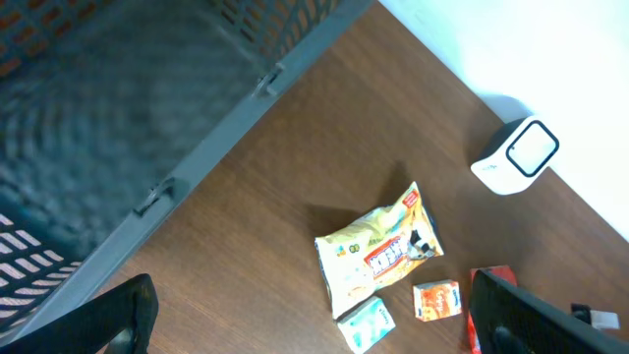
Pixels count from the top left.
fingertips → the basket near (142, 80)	43.4 centimeters
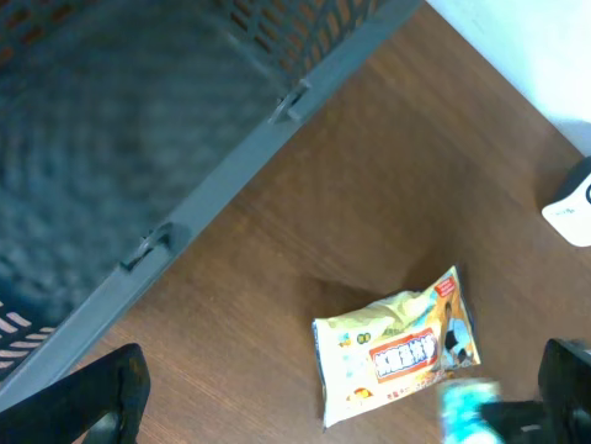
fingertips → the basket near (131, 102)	43.7 centimeters
